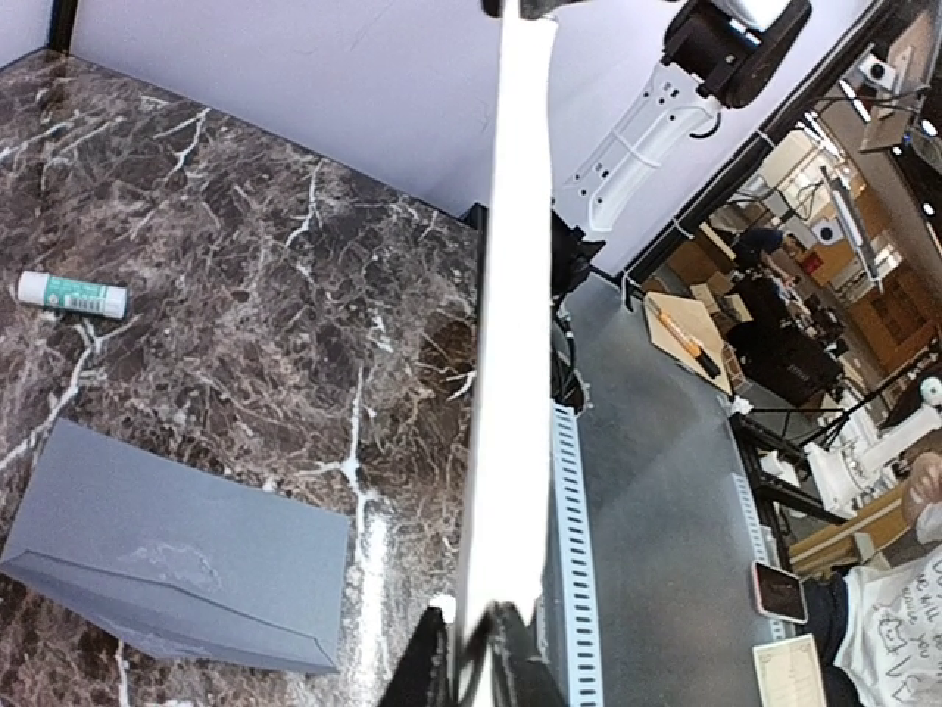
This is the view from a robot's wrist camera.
> Starting at the envelope seen at (192, 563) in the picture, which horizontal direction leads away from the glue stick seen at (47, 290), left or right?
right
> Viewed from the camera, which direction does the envelope seen at (192, 563) move if it trades places with the glue stick seen at (47, 290): left or right?
left
> Reading the photo row by row from the top, which of the envelope seen at (192, 563) or the glue stick seen at (47, 290) would you reach first?
the glue stick
